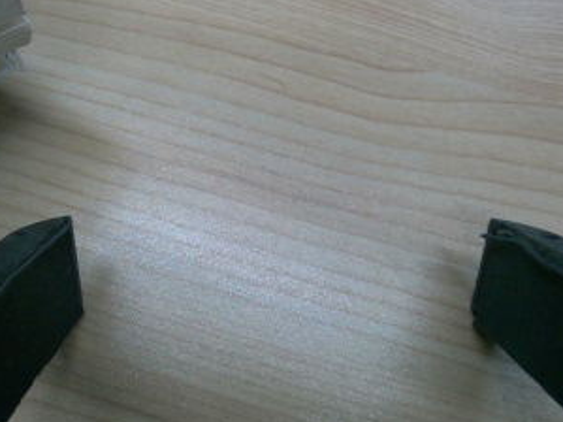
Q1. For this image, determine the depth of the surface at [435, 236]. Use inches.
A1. 4.3in

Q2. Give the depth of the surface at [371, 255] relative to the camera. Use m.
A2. 0.104m

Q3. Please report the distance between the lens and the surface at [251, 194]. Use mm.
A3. 107mm

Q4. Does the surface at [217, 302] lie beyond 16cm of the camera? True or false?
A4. False

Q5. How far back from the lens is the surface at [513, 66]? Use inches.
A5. 5.1in

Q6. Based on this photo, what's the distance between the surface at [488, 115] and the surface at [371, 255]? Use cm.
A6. 5.6cm

